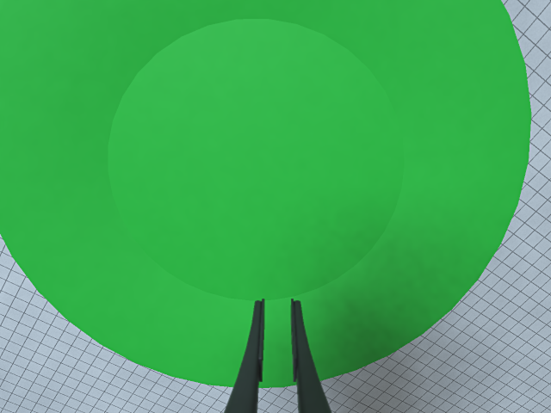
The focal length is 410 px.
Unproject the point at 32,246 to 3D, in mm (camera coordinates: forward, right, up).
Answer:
(214, -127, -21)

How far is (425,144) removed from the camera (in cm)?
20.6

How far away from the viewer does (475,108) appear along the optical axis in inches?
7.63

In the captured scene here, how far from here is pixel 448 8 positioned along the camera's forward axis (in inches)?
6.89

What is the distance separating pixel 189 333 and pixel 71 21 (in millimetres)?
174

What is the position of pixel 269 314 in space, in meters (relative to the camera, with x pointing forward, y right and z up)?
(0.247, -0.004, -0.065)

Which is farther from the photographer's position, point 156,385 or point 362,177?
point 156,385

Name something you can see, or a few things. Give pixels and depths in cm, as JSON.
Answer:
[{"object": "plate", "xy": [258, 170], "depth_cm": 21.3}]

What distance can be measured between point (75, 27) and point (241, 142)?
0.088m

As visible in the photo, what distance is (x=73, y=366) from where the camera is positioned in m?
0.268

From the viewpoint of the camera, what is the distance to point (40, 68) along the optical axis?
0.181 metres

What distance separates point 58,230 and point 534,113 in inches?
10.00

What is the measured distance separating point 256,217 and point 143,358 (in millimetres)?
111

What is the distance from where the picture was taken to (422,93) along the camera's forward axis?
7.68 inches

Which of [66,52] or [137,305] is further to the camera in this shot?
[137,305]

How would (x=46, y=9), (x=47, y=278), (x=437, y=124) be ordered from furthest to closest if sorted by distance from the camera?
(x=47, y=278)
(x=437, y=124)
(x=46, y=9)

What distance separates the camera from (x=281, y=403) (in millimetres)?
286

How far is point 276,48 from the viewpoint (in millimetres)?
189
